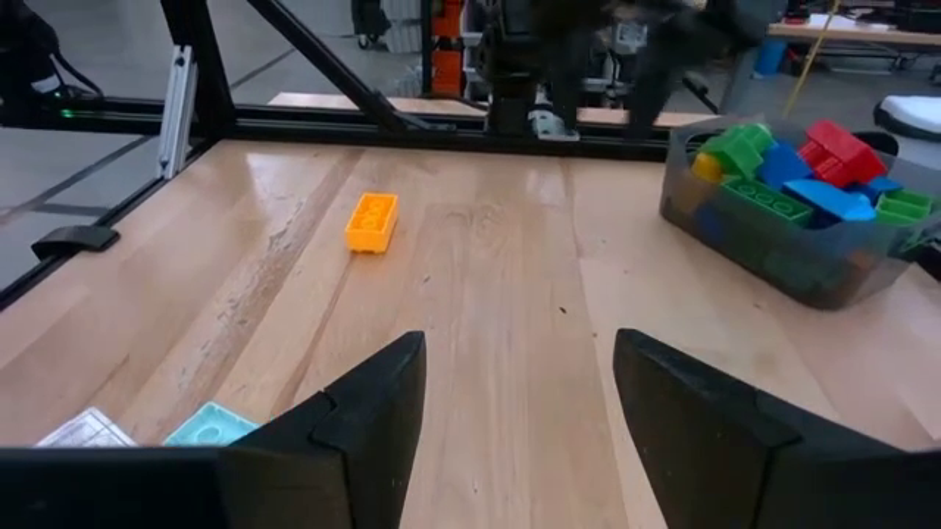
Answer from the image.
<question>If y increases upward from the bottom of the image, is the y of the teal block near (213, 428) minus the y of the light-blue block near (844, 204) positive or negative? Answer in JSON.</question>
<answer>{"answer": "negative"}</answer>
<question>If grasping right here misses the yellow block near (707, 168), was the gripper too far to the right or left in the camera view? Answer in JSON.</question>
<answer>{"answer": "left"}</answer>
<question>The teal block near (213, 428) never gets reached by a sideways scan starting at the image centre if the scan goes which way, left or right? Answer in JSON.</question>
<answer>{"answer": "right"}</answer>
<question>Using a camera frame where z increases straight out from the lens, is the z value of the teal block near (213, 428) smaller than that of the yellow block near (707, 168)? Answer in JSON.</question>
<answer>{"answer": "yes"}</answer>
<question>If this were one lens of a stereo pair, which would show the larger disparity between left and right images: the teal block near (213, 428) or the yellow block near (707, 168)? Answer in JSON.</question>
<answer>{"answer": "the teal block"}</answer>
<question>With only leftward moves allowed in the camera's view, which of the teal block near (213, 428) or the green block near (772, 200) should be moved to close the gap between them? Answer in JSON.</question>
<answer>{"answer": "the green block"}</answer>
